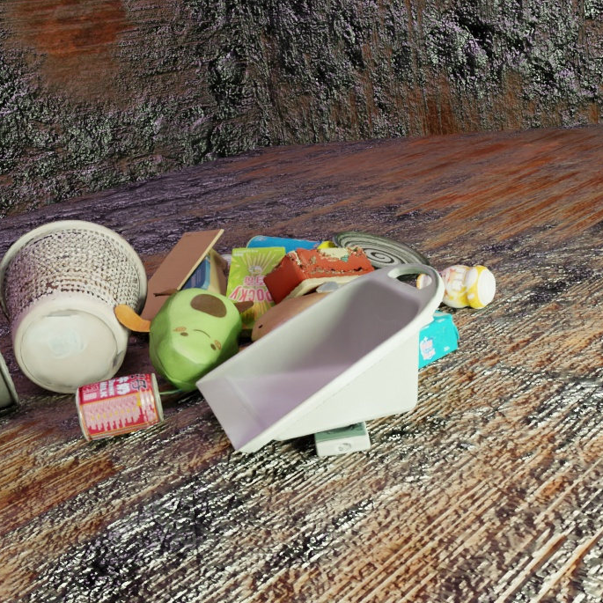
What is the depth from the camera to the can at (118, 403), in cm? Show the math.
Opposite edges: (78, 414), (160, 397)
Physical span across the line of sight ≈ 10.0 cm
Span in the image = √((160 - 78)² + (414 - 397)²) = 84 px
Focal length ≈ 810 px
Depth = focal length × physical span / span in the image = 810 × 10.0 / 84 = 96.4 cm
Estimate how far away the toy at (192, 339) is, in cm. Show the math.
Opposite edges: (147, 328), (242, 328)
Physical span across the line of sight ≈ 13.1 cm
Span in the image = 242 - 147 = 95 px
Depth = focal length × physical span / span in the image = 810 × 13.1 / 95 = 111.7 cm
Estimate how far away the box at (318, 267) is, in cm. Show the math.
Opposite edges: (264, 283), (362, 250)
Physical span across the line of sight ≈ 15.5 cm
Span in the image = √((362 - 264)² + (283 - 250)²) = 103 px
Depth = focal length × physical span / span in the image = 810 × 15.5 / 103 = 121.9 cm
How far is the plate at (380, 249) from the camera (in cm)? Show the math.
Opposite edges: (337, 233), (429, 264)
Physical span across the line of sight ≈ 17.0 cm
Span in the image = √((429 - 337)² + (264 - 233)²) = 97 px
Depth = focal length × physical span / span in the image = 810 × 17.0 / 97 = 142.0 cm
